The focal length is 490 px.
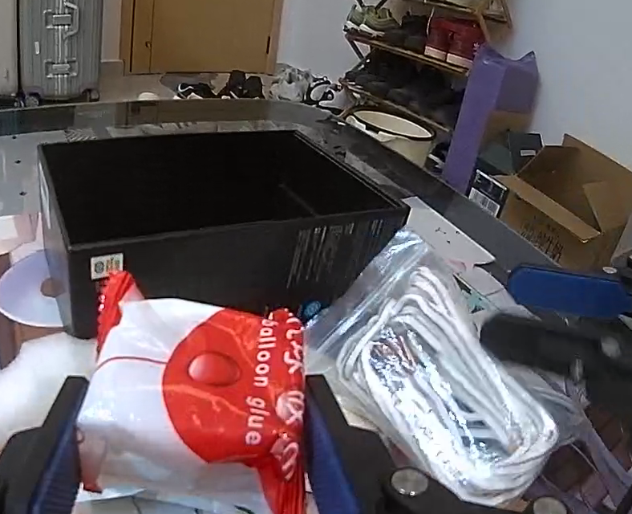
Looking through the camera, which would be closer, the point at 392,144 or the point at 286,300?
the point at 286,300

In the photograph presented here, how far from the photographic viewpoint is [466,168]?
159.0cm

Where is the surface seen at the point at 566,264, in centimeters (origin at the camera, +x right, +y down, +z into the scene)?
(71.0, 1.9, 125.5)

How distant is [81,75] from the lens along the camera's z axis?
5.819 ft

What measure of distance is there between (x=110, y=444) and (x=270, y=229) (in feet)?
0.456

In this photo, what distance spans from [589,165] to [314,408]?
5.292 ft

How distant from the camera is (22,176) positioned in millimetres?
367

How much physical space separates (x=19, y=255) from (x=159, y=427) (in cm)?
23.5

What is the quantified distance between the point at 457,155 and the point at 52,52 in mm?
1586

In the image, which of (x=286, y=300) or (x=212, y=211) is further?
(x=212, y=211)

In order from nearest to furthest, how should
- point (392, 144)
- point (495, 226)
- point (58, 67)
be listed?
point (495, 226)
point (392, 144)
point (58, 67)

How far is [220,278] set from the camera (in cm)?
21.7

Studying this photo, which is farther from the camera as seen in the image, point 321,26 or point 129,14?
point 321,26

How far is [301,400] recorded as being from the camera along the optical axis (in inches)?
4.28

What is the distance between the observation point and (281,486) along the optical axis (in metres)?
0.102

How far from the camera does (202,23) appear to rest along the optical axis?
8.005ft

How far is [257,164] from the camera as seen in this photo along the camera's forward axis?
1.101 feet

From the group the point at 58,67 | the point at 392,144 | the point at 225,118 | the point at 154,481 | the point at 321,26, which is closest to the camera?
the point at 154,481

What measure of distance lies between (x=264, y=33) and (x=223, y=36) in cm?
26.2

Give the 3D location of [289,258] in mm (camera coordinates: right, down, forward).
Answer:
(-13, 1, 235)

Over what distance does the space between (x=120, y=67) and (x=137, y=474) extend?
263.4 cm

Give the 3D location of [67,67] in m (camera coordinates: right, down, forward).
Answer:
(-0.972, -0.789, 1.713)

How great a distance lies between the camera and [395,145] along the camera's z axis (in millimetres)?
1216
